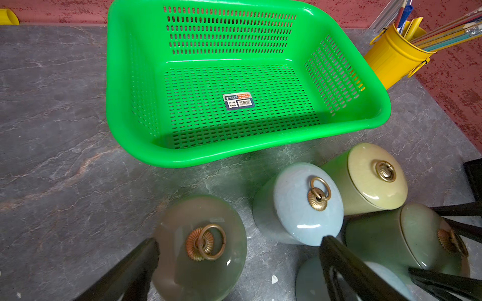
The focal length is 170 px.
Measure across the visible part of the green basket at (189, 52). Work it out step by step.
Physical size: about 37.4 cm
Edge pixels: (107, 83), (381, 83)
Size in pixels = 381 - 107 = 274 px
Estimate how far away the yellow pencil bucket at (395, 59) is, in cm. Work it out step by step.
Physical size: about 10.8 cm
Edge pixels: (380, 32), (414, 74)
Size in pixels = sqrt((414 - 380)^2 + (74 - 32)^2) = 54 px
Distance from the camera = focal length * physical size / size in pixels = 170 * 10.8 / 54 = 34.0 cm
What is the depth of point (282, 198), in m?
0.17
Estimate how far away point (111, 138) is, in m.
0.24
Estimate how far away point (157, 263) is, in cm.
9.6
